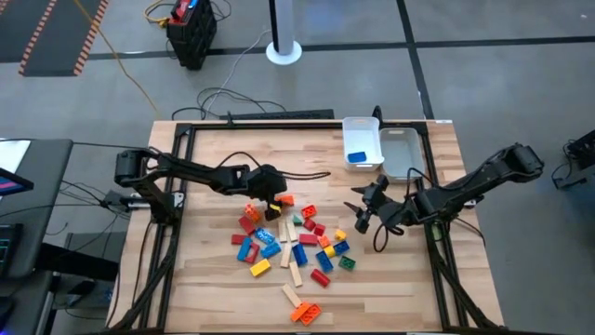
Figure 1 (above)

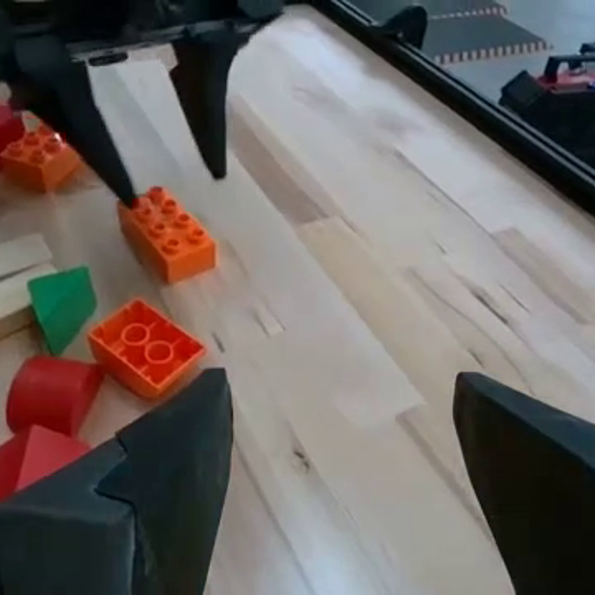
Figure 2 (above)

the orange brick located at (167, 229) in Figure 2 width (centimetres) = 4.3
